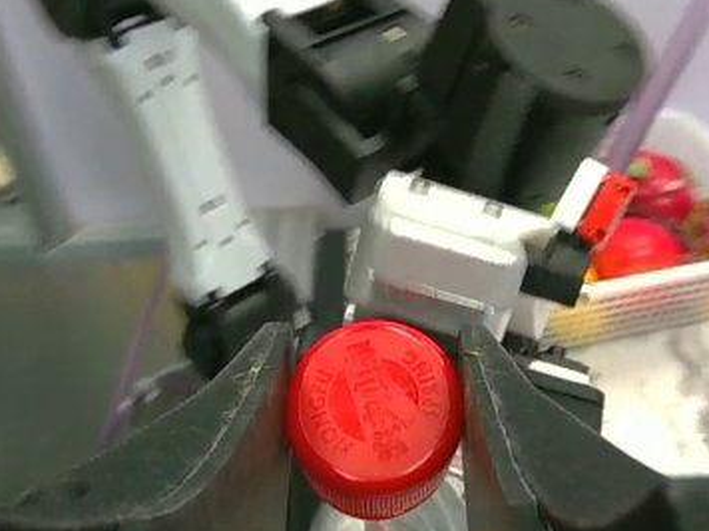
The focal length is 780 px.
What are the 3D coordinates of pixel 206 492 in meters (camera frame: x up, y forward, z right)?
(-0.023, 0.080, -0.015)

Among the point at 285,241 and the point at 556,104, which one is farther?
the point at 285,241

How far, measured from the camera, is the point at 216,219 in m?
0.562

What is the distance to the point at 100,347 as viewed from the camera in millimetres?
767

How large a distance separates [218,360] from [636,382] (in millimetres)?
356

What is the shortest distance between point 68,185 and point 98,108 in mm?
108

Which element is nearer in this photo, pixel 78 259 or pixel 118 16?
pixel 118 16

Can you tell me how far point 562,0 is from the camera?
0.851 feet

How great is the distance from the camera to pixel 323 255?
33.56 inches

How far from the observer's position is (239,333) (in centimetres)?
58.6

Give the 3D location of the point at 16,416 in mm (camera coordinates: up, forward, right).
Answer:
(-131, 705, -293)

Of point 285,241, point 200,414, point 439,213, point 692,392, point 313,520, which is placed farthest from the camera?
point 285,241

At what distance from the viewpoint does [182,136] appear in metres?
0.534

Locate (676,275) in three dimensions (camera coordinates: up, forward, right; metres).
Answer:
(-0.008, 0.620, 0.262)

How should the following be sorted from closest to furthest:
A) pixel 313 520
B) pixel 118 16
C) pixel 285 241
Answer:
1. pixel 313 520
2. pixel 118 16
3. pixel 285 241

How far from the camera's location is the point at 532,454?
0.276 feet

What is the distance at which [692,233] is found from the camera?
696mm

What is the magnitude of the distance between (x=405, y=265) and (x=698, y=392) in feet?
1.817

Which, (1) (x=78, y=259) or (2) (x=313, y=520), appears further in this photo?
(1) (x=78, y=259)

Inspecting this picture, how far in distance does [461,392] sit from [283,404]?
0.099 ft

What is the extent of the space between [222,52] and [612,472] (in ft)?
1.112

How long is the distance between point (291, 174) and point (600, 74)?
0.669 meters

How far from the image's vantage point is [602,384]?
26.44 inches
